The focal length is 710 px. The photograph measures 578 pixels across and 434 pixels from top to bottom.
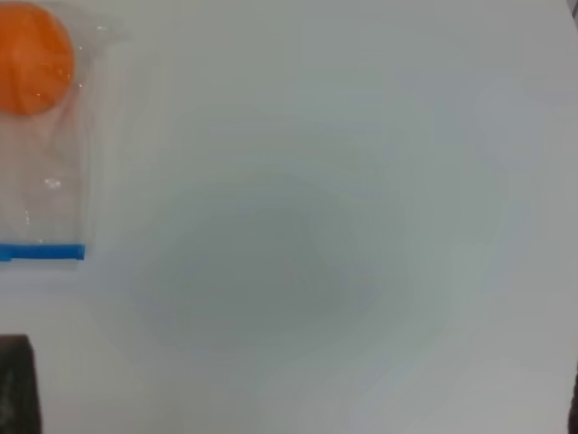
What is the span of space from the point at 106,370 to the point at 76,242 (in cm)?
9.1

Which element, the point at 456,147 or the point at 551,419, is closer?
the point at 551,419

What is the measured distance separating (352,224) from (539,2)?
12.74 inches

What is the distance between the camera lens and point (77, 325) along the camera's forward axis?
41.3 cm

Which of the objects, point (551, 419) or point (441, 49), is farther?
point (441, 49)

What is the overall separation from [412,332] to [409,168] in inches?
5.21

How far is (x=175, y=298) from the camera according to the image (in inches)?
16.74

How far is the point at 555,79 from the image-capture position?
581 millimetres

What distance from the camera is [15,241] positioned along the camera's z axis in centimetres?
44.2

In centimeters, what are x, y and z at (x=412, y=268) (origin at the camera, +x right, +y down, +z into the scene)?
(7.8, 3.2, 45.3)

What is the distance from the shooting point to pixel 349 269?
448 mm

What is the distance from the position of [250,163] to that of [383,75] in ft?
0.476

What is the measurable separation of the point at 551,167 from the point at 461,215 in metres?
0.087

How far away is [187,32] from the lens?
577mm

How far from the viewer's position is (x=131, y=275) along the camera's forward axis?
0.436 m

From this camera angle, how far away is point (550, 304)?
1.447 feet

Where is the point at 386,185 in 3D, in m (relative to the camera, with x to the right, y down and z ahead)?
(0.067, -0.022, 0.494)

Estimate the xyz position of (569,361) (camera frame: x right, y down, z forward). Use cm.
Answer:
(16.0, 8.3, 41.5)

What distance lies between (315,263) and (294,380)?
3.16 inches

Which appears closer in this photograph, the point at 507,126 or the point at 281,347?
the point at 281,347

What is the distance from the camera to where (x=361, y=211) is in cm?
47.8
